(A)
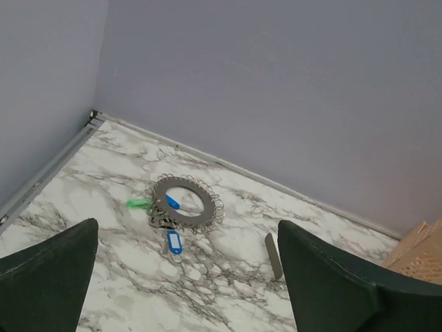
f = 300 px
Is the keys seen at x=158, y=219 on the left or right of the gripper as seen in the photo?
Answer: left
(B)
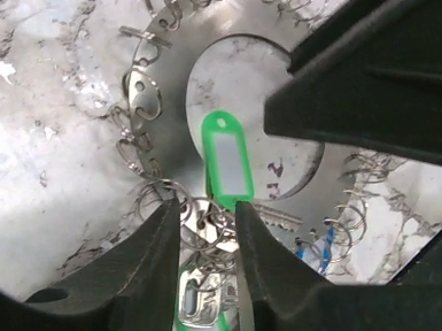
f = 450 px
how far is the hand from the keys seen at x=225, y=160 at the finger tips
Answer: It measures 0.065 m.
